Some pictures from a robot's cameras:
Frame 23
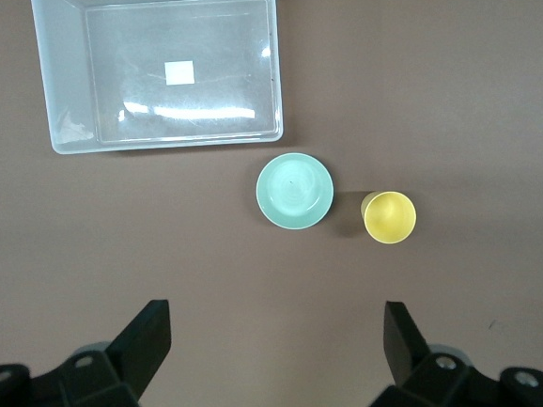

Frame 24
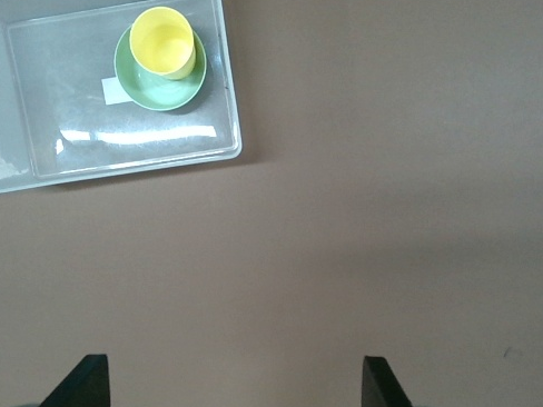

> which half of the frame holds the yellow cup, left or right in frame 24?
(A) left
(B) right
A
